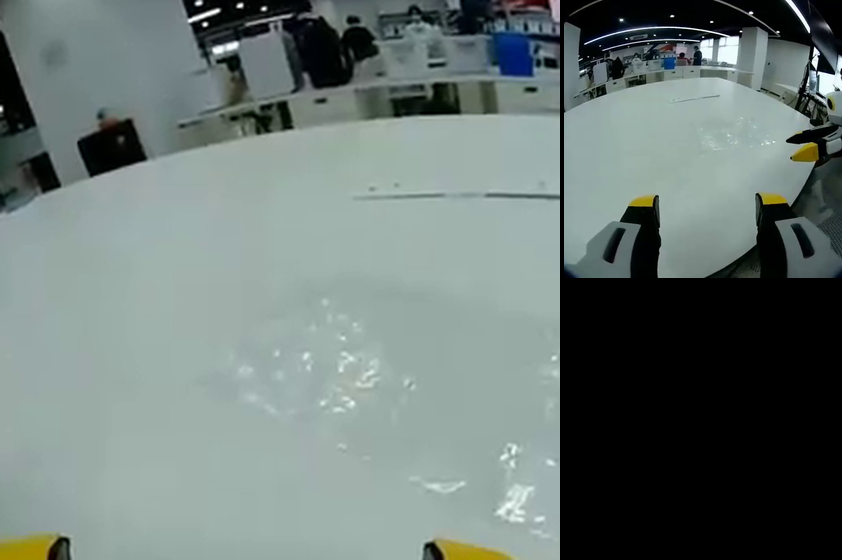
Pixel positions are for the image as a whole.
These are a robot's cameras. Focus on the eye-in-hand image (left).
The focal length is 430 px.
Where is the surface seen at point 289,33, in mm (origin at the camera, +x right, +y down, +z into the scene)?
(80, -1442, 2214)

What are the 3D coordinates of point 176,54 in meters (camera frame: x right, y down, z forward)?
(-0.677, -1.597, 2.647)

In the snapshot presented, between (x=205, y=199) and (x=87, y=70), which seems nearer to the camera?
(x=205, y=199)

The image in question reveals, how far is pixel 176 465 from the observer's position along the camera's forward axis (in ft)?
0.768

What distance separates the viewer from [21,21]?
2183mm

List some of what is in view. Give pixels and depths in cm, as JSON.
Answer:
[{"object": "bag", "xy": [415, 395], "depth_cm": 24.3}, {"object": "white desk", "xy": [203, 285], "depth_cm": 43.9}]

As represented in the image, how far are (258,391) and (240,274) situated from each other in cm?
18.0

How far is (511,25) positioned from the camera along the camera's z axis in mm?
4154

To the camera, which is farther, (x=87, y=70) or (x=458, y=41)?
(x=87, y=70)

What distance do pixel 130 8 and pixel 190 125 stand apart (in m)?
0.980

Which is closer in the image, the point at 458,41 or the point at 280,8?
the point at 458,41

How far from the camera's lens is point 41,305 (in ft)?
1.662

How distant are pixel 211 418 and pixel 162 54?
2.903 m

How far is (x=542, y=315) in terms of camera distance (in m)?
0.276

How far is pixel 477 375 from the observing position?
244mm

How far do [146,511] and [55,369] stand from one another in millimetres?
212

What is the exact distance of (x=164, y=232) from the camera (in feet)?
2.063

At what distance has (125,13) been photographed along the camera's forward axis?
2.320 meters
